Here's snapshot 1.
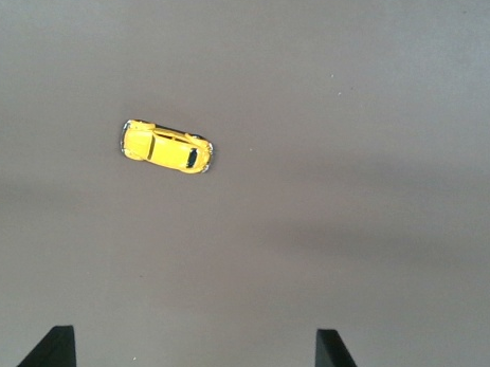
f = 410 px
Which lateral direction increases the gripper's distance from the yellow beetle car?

right

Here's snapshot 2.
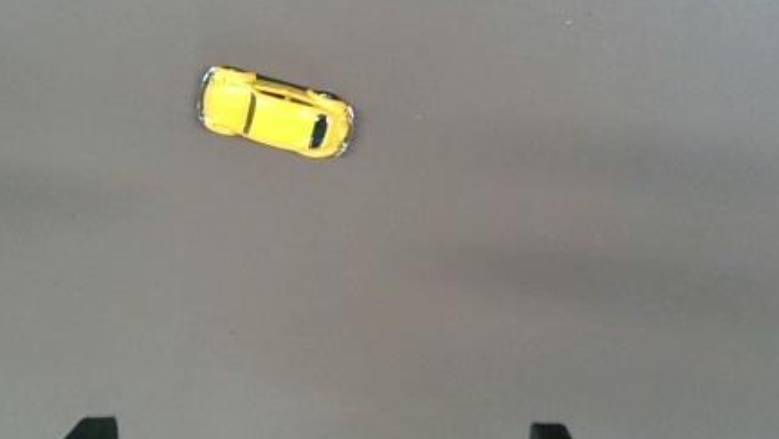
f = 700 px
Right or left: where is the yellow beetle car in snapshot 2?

left

